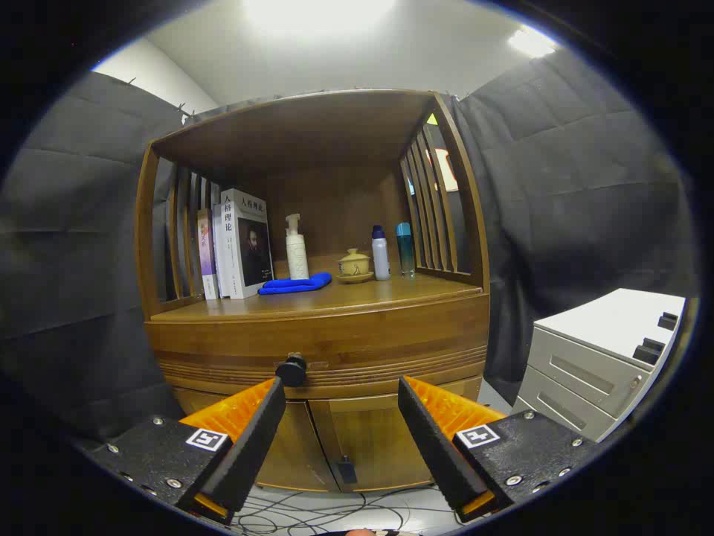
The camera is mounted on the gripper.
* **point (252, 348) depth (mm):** 272
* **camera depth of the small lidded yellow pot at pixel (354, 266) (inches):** 20.2
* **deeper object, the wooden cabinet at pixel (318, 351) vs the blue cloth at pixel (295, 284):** blue cloth
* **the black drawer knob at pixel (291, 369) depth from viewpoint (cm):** 23.3
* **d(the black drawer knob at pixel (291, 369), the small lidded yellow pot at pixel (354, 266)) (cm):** 31.5
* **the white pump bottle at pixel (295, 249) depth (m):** 0.525
